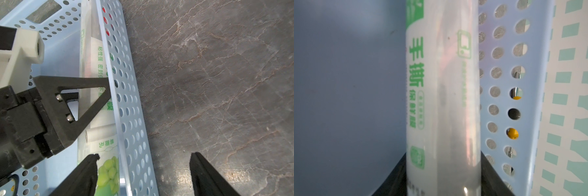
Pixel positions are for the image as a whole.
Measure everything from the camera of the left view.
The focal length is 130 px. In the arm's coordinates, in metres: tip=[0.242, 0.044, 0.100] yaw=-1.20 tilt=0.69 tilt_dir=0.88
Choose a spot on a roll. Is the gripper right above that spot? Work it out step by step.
Roll: at (107, 172)
Spot straight below the gripper: (168, 137)
Error right in the image ≈ -0.057 m
Error up in the image ≈ -0.028 m
Image right, in the arm's axes = (cos(yaw), sin(yaw)) = (cos(-1.20), sin(-1.20)) = (0.362, -0.932)
Image up, in the arm's axes = (-sin(yaw), cos(yaw)) = (0.932, 0.362)
Move = error right × image right + error up × image up = -0.057 × (0.362, -0.932) + (-0.028) × (0.932, 0.362) = (-0.047, 0.043) m
Target = tip + move = (0.242, 0.044) + (-0.047, 0.043) = (0.195, 0.087) m
Length of the move = √((-0.047)² + 0.043²) = 0.064 m
Lined up (within 0.02 m)? 0.064 ≥ 0.02, so no
